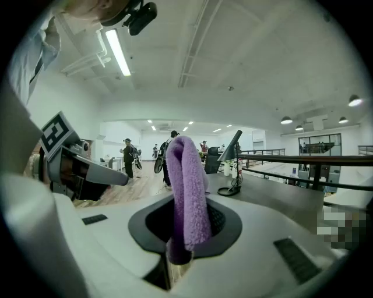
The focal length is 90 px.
**Estimate the depth separation of the spot at (x=265, y=151) relative to the lamp near (x=233, y=153). [feet] Round it.**
12

**How much distance lies between the lamp near (x=233, y=153) and the spot at (x=148, y=154), point to point, in feet? Round it.**
19

**Depth estimate for the spot at (x=133, y=102), please. [feet] Round it.**
8

**Judging by depth only, is the spot at (x=256, y=144) nearer to the viewer than the spot at (x=174, y=116)? Reply YES or NO.**
NO

**how far is the spot at (x=133, y=102) from the spot at (x=144, y=141) in real life
[feet] Round it.**
11

